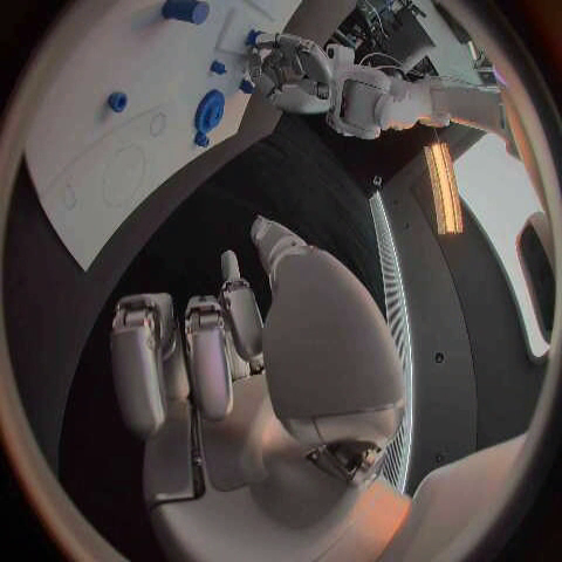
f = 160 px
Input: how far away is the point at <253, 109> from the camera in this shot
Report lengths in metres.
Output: 0.333 m
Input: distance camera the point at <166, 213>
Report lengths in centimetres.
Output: 27.7 cm
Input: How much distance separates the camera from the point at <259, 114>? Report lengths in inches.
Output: 15.2 in
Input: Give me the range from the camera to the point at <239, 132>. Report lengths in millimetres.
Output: 363 mm
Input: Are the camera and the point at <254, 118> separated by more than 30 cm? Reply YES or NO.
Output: YES
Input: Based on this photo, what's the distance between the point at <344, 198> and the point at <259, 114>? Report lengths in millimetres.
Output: 1736 mm
